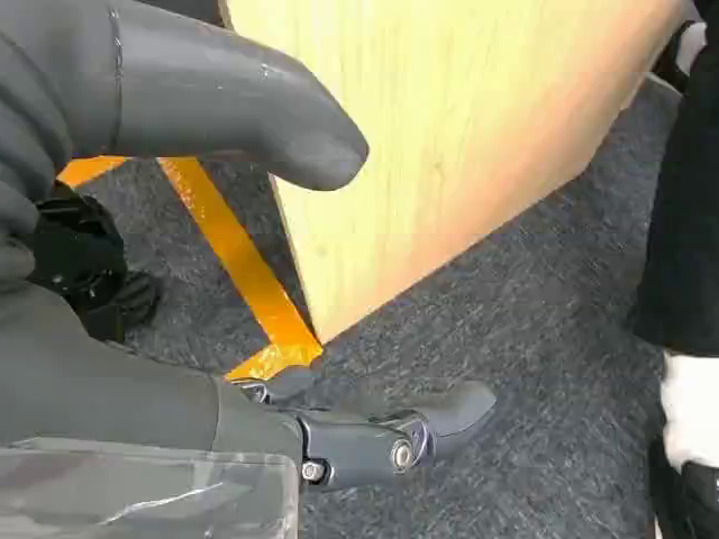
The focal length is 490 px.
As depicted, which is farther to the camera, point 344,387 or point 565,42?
point 344,387

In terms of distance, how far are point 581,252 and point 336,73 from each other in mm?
622

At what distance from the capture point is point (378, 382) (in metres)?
0.71

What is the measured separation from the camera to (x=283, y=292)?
2.542ft

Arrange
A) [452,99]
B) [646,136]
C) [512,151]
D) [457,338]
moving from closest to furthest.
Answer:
[452,99] < [512,151] < [457,338] < [646,136]

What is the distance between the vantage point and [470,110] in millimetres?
483

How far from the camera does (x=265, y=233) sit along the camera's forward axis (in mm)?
821

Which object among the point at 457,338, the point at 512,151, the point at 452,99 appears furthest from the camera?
the point at 457,338

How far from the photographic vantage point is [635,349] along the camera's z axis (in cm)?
73.0

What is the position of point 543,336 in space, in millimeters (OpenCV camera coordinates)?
(282, 103, 740)

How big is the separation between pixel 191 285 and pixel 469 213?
444mm

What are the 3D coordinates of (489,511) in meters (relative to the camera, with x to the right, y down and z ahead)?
(0.169, 0.315, 0.624)

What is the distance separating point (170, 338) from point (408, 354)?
14.16 inches

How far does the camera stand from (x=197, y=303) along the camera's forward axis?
763mm

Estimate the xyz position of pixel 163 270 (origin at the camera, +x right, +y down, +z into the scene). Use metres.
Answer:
(-0.317, 0.001, 0.789)

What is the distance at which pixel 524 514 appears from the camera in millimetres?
620

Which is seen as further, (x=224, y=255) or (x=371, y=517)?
(x=224, y=255)

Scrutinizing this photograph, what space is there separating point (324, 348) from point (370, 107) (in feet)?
1.41

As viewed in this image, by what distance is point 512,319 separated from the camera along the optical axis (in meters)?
0.75

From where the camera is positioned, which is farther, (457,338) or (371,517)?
(457,338)

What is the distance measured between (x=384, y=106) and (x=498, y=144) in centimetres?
23.3

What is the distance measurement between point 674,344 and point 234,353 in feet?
1.94

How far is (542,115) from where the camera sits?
0.59 metres
